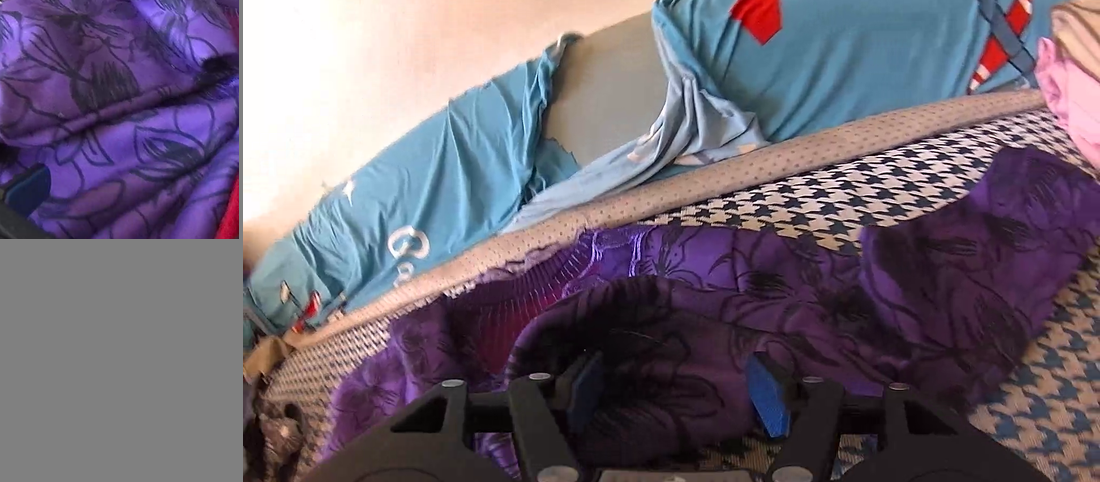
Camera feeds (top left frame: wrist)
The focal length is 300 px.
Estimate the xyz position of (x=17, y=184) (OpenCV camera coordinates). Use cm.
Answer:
(-3.9, 2.5, 10.7)

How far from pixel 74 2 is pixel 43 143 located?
135 millimetres

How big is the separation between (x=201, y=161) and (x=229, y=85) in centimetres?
9.2

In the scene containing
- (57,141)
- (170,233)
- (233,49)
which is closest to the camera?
(170,233)

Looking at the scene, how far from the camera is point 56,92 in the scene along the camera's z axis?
0.567 ft

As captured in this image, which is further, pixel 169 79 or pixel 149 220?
pixel 169 79

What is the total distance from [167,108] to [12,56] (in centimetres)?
10.8

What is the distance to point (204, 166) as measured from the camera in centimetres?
18.1

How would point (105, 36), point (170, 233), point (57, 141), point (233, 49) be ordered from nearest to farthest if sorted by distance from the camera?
point (170, 233), point (57, 141), point (233, 49), point (105, 36)

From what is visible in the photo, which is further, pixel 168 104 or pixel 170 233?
pixel 168 104

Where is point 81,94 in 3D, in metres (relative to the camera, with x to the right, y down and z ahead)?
(-0.023, -0.015, 0.179)

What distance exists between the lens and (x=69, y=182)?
0.586ft

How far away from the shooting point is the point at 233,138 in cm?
18.5

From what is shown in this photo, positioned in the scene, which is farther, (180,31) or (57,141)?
(180,31)

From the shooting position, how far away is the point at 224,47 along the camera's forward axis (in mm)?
208

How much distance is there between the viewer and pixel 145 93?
0.663 ft

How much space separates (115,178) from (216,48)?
4.70 inches

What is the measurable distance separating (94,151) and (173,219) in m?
0.064

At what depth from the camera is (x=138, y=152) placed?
0.186 m

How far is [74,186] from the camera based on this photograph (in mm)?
177

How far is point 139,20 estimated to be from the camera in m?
0.253

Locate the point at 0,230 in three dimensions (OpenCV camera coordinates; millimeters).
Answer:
(-33, 31, 74)

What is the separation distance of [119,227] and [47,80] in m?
0.095
